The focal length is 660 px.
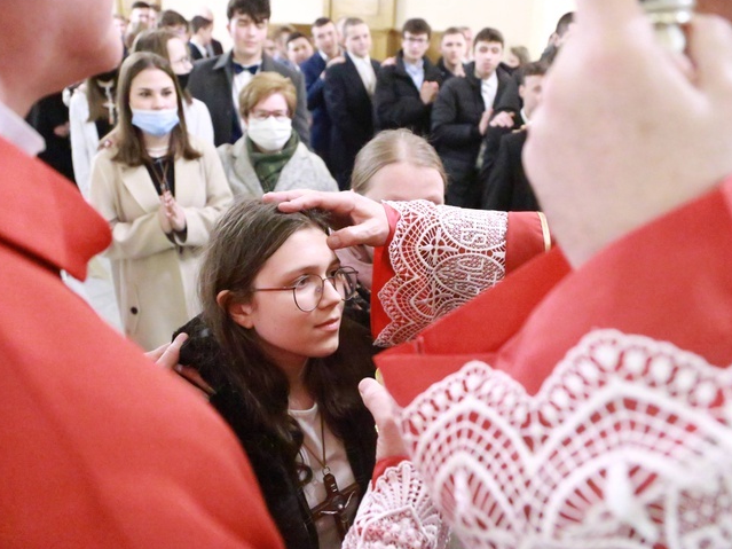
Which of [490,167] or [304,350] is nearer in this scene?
[304,350]

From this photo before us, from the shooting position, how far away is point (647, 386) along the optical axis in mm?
410

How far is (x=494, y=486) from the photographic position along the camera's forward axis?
1.50 feet

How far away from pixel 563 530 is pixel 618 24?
32cm

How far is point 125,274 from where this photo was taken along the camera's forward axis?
2.72 meters

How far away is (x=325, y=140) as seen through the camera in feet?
15.0

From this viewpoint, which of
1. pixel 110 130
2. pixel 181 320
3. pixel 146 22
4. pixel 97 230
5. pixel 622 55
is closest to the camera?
pixel 622 55

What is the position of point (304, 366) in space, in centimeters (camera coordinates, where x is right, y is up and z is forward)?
(-15, -22, 156)

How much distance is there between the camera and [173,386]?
0.55 metres

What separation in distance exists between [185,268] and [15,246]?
7.15 feet

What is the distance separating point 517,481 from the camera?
0.45 m

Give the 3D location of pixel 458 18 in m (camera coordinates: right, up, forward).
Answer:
(1.18, 3.24, 8.32)

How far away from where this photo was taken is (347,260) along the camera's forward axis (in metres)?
1.76

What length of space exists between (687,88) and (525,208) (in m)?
2.68

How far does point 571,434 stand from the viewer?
1.43 ft

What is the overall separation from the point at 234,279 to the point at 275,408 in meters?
0.31

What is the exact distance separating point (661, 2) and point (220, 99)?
3482 mm

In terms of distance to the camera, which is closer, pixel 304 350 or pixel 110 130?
pixel 304 350

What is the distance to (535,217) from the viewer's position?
122 cm

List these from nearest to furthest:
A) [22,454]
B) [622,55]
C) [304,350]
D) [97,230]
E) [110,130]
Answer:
[622,55]
[22,454]
[97,230]
[304,350]
[110,130]

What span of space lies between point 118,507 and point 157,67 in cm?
255

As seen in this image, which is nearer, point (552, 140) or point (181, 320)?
point (552, 140)

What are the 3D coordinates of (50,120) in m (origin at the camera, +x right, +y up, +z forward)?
(-1.65, 0.81, 3.49)
